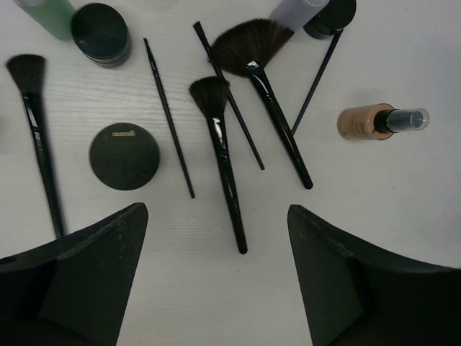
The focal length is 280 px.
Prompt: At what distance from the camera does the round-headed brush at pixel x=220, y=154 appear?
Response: 29 cm

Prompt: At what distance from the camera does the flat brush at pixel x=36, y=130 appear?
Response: 25 cm

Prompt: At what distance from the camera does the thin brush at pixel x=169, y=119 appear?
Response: 28 cm

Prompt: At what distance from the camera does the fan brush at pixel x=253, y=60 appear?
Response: 28 cm

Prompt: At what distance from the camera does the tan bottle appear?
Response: 27 cm

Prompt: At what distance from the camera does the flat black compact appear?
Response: 25 cm

